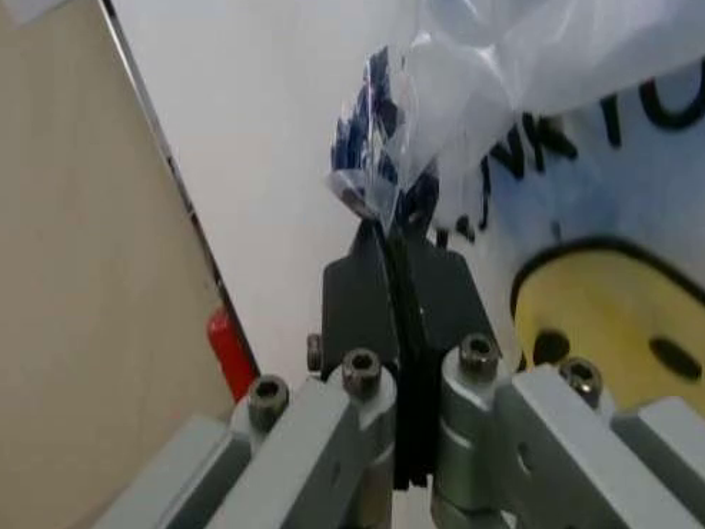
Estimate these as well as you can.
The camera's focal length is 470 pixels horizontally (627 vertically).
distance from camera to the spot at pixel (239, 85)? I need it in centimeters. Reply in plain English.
Relative to the camera, the spot at pixel (239, 85) sits at a depth of 54.5 centimeters.
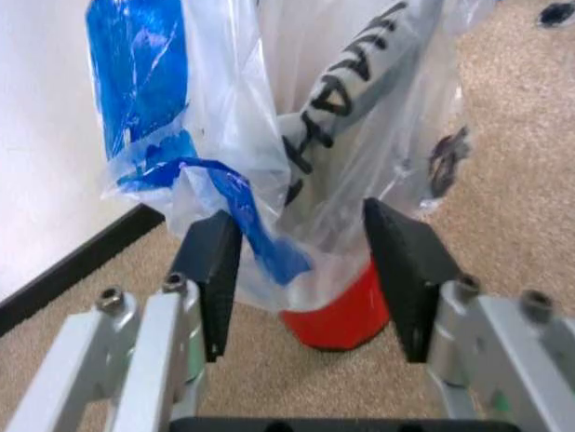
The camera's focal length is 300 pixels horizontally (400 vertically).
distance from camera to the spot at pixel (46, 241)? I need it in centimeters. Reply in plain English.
Relative to the camera, the spot at pixel (46, 241) sits at a depth of 51.8 centimeters.
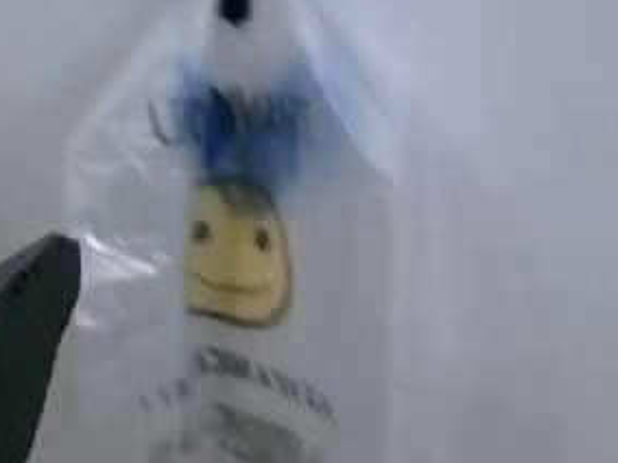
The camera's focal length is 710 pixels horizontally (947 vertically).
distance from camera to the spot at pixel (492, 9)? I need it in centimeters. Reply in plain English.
Relative to the camera, the spot at pixel (492, 9) sits at a depth of 43.9 centimeters.
